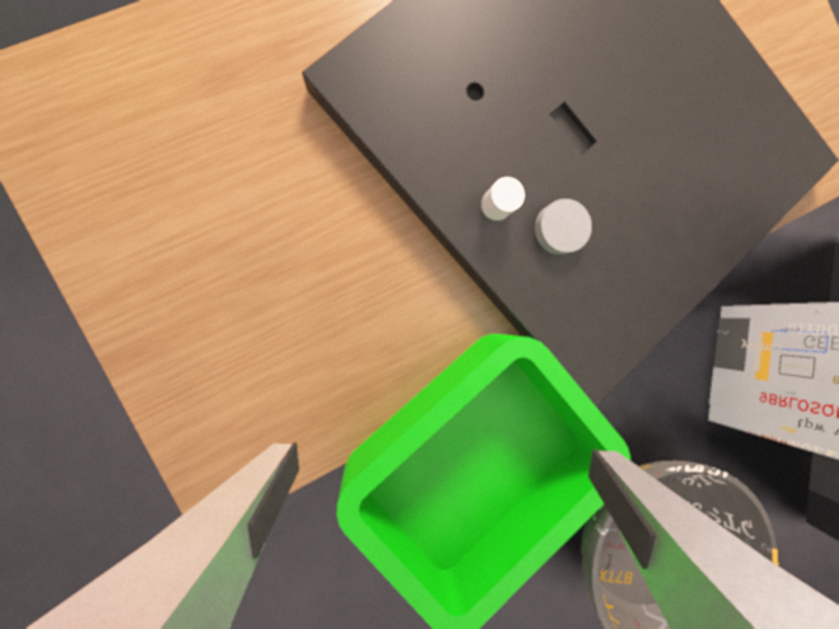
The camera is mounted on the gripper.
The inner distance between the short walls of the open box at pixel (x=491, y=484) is 3.4 inches.
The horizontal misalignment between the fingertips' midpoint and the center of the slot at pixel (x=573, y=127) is 5.9 inches.
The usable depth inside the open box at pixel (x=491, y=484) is 1.0 inches.
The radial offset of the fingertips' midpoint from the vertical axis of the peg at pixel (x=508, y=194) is 4.0 inches.
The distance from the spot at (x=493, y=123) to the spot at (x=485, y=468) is 6.1 inches.
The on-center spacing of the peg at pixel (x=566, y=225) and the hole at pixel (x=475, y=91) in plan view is 2.8 inches.
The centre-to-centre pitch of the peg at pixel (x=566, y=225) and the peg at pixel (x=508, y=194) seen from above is 1.2 inches.
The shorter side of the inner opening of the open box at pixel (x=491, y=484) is 2.4 inches.
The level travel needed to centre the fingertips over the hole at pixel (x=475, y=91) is 5.8 inches.
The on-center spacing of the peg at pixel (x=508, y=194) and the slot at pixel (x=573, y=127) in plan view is 2.1 inches.
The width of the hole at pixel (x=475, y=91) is 0.3 inches.
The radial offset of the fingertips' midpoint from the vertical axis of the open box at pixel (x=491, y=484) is 1.1 inches.
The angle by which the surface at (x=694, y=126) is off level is 0°.
